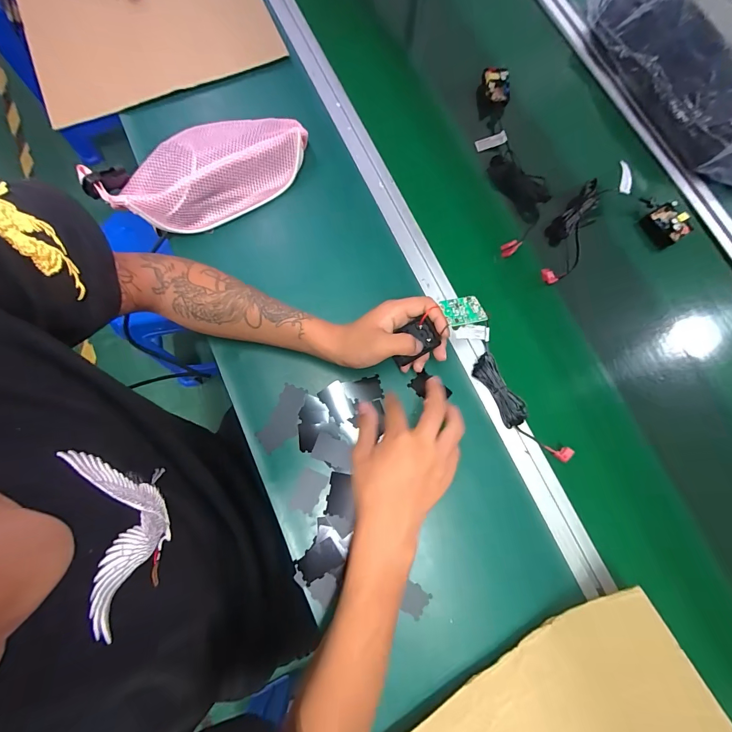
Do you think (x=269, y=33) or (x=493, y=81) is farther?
(x=269, y=33)

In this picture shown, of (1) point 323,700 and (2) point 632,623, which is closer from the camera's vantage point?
(1) point 323,700

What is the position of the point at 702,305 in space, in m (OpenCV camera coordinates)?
(0.551, -0.099, 0.580)

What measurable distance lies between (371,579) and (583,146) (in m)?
0.972

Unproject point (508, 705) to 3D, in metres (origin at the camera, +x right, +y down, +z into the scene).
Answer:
(0.156, 0.373, 0.383)

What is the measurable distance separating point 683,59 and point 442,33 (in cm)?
86.1

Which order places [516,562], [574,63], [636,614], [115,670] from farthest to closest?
[574,63], [516,562], [636,614], [115,670]

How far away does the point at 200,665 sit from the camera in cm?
26.6

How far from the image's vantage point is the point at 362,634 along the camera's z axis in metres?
0.324

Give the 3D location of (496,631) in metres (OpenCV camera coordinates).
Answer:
(0.149, 0.305, 0.403)

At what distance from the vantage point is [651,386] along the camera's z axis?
1.581 feet

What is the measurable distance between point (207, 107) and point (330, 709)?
81.8cm

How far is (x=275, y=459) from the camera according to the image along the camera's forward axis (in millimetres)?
447

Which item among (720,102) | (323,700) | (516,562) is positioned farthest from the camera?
(720,102)

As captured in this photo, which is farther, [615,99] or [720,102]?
[615,99]

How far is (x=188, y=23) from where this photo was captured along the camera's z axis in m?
0.673

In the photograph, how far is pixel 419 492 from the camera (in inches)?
13.65

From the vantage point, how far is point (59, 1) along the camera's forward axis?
0.665 meters

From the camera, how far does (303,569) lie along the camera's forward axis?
42.2 cm

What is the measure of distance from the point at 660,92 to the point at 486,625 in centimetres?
80.2

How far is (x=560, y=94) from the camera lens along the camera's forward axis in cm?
79.0

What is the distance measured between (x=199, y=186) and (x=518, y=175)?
0.458m

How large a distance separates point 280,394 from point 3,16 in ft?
4.781
